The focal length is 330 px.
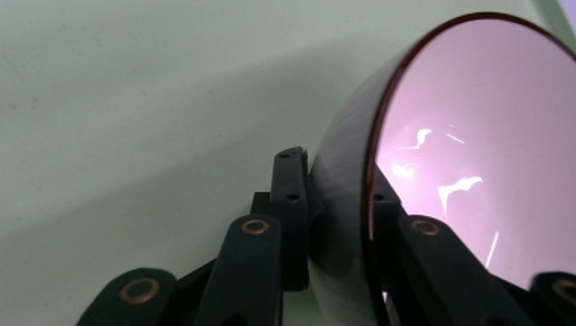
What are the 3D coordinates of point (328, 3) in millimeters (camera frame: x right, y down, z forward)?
(19, -75, 155)

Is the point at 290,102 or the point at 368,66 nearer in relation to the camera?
the point at 290,102

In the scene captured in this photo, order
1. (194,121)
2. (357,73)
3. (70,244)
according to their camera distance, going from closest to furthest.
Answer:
(70,244) → (194,121) → (357,73)

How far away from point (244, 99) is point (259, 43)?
0.086 ft

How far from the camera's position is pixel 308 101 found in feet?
0.461

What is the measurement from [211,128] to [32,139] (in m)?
0.053

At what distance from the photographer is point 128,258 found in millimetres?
102

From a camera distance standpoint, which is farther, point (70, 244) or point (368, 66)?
point (368, 66)

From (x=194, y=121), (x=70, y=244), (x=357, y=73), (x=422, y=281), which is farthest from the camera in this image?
(x=357, y=73)

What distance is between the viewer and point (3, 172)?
92 mm

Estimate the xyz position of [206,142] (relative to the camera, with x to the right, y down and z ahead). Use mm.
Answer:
(-29, -7, 119)

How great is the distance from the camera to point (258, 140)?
0.127 metres

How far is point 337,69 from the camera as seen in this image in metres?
0.150

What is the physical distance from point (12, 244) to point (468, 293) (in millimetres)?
111

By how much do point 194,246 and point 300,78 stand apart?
8.0 centimetres

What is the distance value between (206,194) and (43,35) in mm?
71

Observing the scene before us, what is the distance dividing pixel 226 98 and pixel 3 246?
0.262 feet

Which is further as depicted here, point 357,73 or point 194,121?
point 357,73

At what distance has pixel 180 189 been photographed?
4.41 inches

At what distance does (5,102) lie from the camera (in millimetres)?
95

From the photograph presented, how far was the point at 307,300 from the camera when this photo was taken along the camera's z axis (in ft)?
0.402

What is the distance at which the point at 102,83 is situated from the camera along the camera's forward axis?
107 millimetres

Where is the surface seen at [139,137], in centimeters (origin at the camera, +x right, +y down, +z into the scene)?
(-4.9, -0.8, 10.9)
